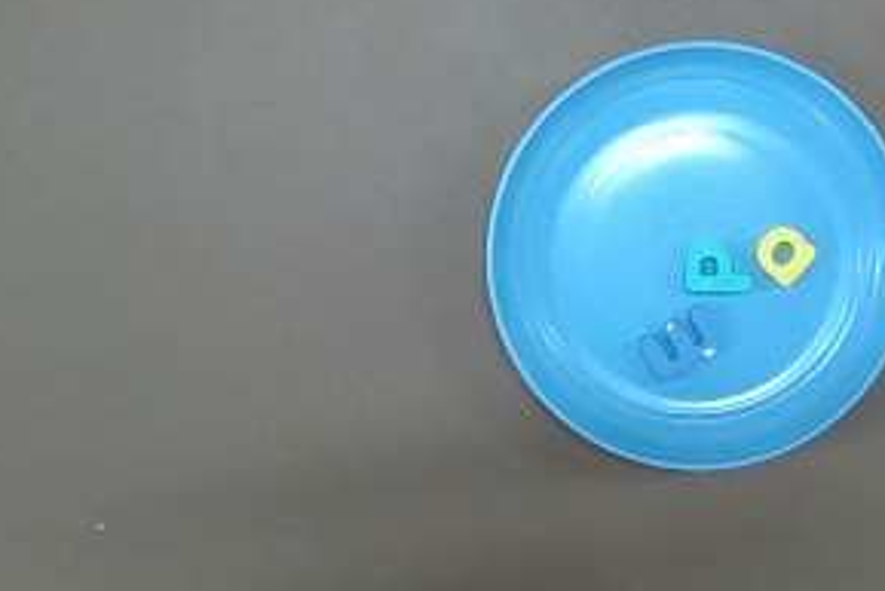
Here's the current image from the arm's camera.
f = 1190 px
**Question:** Before I do anything, I need to know how wide the blue plate at pixel (675,338) is. Give it in cm.
**Answer:** 19.7

**Question:** how far away is the blue plate at pixel (675,338) from the camera in this shot
Give it in cm.
**Answer:** 56.1

